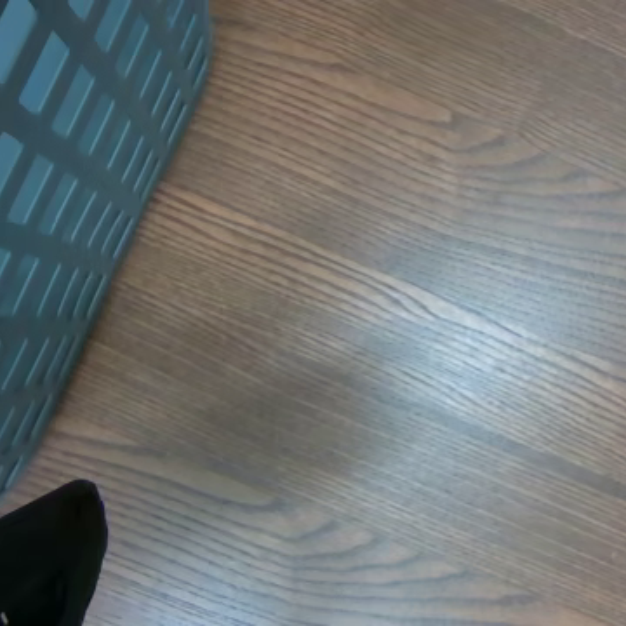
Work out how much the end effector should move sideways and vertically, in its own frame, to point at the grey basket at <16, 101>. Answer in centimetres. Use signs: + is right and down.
-11.9, -5.5
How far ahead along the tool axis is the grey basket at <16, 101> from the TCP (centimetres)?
11.8
